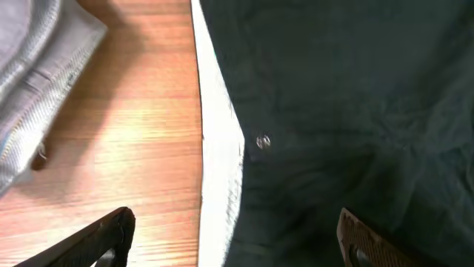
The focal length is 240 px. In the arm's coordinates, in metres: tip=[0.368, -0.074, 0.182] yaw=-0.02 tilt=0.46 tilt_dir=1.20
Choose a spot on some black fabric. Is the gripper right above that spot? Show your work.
Black fabric: at (348, 71)
Where the gripper would land: (210, 157)
Offset right in the image ≈ 0.169 m
Offset up in the image ≈ 0.106 m
Image right, in the arm's axes = (cos(yaw), sin(yaw)) = (cos(-0.02), sin(-0.02)) = (1.000, -0.020)
Image up, in the arm's axes = (-sin(yaw), cos(yaw)) = (0.020, 1.000)
Move = offset right × image right + offset up × image up = 0.169 × (1.000, -0.020) + 0.106 × (0.020, 1.000) = (0.171, 0.103) m
New position = tip + move = (0.368, -0.074) + (0.171, 0.103) = (0.539, 0.029) m
Distance to move = √(0.171² + 0.103²) = 0.200 m
Lined up (within 0.02 m)? 0.200 ≥ 0.02, so no
